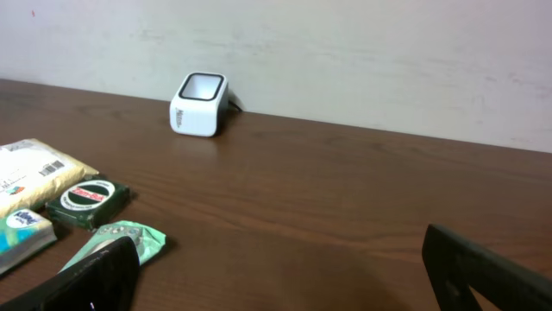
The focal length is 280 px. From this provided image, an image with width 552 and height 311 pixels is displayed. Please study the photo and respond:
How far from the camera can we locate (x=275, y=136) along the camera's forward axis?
1.764 feet

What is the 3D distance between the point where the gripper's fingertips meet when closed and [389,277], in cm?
24.0

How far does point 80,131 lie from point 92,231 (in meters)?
0.278

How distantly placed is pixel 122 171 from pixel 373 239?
358 millimetres

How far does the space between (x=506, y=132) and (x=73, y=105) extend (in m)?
0.891

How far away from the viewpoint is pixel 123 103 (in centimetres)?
63.1

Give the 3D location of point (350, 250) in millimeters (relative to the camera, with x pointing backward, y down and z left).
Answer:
(-310, 107, -86)

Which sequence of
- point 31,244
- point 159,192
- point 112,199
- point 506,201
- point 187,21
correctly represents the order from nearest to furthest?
1. point 31,244
2. point 112,199
3. point 159,192
4. point 506,201
5. point 187,21

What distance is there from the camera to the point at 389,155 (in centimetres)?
49.7

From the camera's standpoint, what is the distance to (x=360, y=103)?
0.570m

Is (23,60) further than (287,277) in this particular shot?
Yes

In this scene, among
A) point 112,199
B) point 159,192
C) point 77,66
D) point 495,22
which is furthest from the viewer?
point 77,66

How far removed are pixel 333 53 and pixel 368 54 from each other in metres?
0.066

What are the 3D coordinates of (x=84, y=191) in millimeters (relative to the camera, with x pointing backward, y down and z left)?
(-329, 44, 224)

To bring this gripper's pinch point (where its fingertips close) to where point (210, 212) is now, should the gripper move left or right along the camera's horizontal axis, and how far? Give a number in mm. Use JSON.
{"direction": "left", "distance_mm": 79}

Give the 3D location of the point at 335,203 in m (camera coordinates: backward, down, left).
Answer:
(-0.378, 0.066, -0.084)

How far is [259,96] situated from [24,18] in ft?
1.854

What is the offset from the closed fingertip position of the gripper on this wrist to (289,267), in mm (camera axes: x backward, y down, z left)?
(-193, 81, -17)

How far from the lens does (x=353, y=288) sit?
270 millimetres

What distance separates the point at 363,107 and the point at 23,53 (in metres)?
0.813

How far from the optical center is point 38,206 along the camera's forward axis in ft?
1.049

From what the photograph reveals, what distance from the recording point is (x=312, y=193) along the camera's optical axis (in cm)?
39.2

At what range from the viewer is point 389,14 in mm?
487

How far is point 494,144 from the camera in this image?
1.823 feet

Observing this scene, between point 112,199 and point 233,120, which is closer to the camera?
point 112,199

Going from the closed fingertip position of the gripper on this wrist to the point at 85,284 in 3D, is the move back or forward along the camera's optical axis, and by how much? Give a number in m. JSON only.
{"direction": "back", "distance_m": 0.030}

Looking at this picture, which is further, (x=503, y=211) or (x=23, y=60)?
(x=23, y=60)
